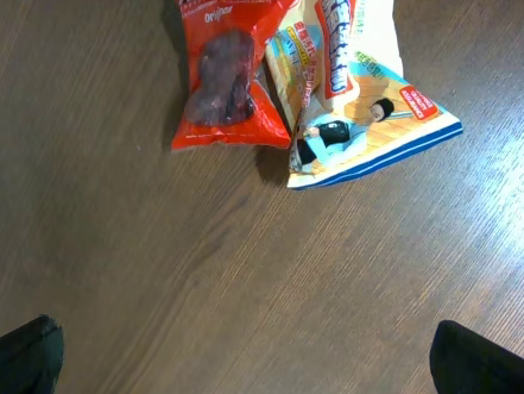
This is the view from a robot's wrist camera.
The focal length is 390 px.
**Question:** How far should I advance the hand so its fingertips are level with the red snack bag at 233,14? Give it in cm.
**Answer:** ~24.8 cm.

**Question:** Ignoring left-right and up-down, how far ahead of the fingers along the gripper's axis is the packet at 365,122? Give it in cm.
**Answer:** ~21.6 cm.

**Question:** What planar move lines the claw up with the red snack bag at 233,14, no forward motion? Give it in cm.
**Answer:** 1.0 cm to the left; 7.6 cm up.

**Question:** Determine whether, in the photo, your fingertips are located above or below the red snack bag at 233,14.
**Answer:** Below.

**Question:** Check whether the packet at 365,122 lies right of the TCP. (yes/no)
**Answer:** Yes.

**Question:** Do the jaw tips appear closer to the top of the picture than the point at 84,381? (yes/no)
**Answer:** Yes.

